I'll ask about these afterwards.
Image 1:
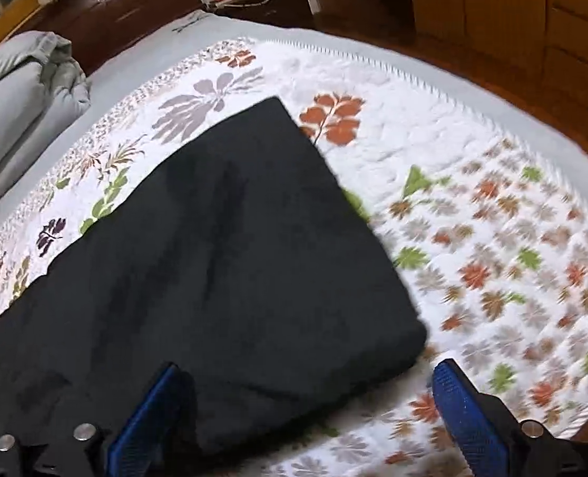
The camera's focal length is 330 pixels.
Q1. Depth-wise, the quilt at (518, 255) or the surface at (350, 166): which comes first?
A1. the quilt at (518, 255)

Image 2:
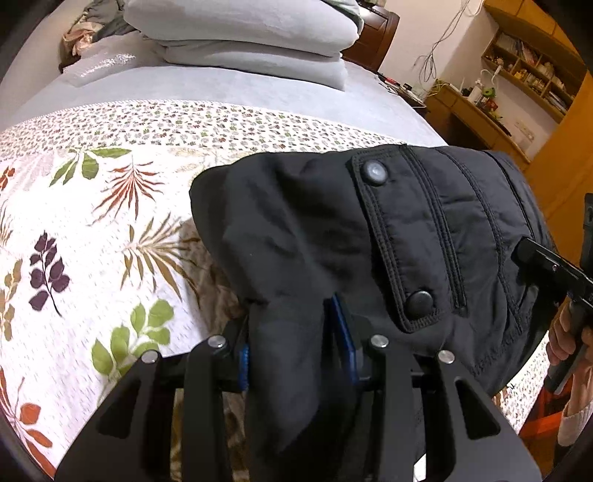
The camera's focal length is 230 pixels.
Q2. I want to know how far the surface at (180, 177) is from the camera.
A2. 24.9 cm

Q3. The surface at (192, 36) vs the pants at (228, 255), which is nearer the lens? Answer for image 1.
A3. the pants at (228, 255)

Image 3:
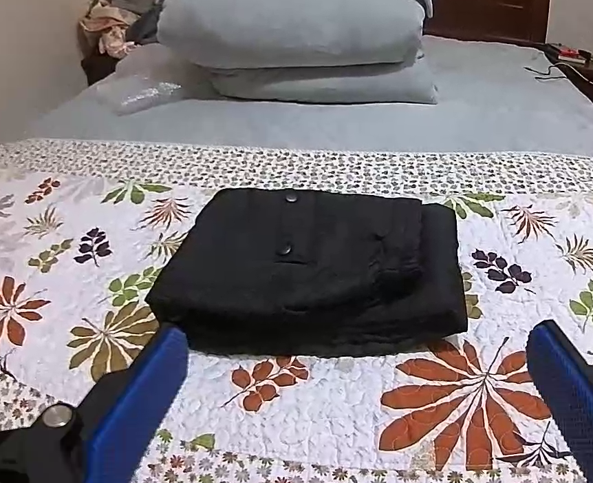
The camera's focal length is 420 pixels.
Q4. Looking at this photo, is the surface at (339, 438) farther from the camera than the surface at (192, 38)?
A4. no

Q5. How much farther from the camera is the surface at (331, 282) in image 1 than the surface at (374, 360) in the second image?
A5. 5.9 cm

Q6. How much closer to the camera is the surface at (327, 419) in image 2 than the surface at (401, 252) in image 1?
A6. 7.2 cm

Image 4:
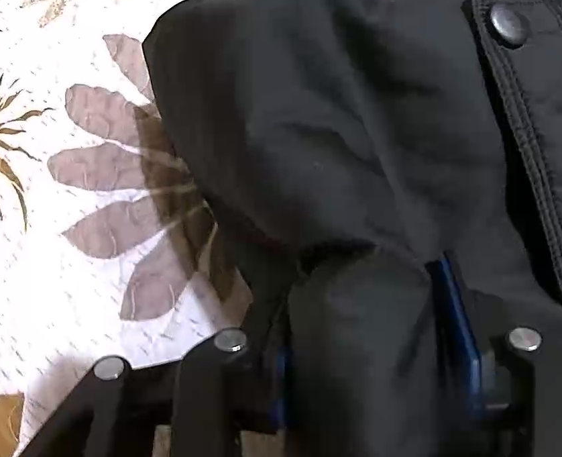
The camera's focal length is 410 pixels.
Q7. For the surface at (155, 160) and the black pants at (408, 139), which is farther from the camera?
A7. the surface at (155, 160)

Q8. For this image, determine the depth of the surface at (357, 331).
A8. 8.6 cm

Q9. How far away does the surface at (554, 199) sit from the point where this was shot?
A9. 10.5 cm

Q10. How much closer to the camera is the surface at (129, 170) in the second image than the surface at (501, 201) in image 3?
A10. 40.9 cm

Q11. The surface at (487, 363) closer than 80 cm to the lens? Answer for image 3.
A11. yes

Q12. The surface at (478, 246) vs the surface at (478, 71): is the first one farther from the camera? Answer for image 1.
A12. no

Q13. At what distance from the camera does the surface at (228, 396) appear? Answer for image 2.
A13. 13.5 cm

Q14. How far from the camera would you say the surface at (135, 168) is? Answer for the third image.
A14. 84.1 cm

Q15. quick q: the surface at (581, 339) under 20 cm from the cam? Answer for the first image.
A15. yes

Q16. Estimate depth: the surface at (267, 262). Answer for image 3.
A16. 47.2 cm

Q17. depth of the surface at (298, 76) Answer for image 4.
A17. 11.3 cm

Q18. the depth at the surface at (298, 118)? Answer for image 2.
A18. 42.3 cm

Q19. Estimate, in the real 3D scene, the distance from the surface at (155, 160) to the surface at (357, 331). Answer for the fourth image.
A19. 14.3 cm

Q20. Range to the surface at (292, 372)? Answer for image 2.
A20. 7.7 cm

